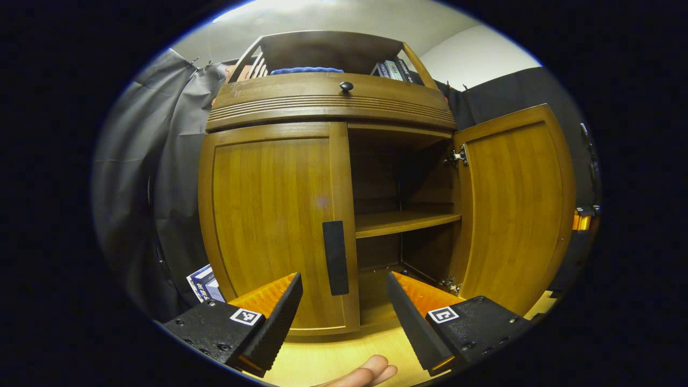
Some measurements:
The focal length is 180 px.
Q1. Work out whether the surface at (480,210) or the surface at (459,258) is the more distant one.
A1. The surface at (459,258)

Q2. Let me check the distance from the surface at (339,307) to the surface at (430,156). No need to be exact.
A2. 46 centimetres

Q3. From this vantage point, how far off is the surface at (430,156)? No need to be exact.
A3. 42 centimetres

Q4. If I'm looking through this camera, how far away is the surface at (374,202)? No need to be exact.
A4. 61 centimetres

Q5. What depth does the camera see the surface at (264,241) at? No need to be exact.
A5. 24 centimetres

